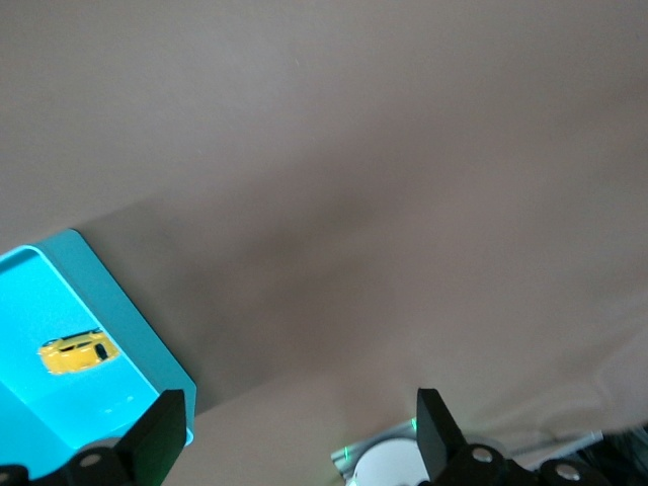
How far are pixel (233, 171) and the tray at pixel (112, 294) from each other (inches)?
8.9 inches.

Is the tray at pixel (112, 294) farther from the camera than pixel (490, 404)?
No.

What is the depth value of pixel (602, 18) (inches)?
20.6 inches.

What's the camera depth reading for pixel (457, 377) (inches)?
27.3 inches.

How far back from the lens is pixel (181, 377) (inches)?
22.8 inches.

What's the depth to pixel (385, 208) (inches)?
22.2 inches.

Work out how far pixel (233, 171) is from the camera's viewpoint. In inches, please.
20.3 inches.

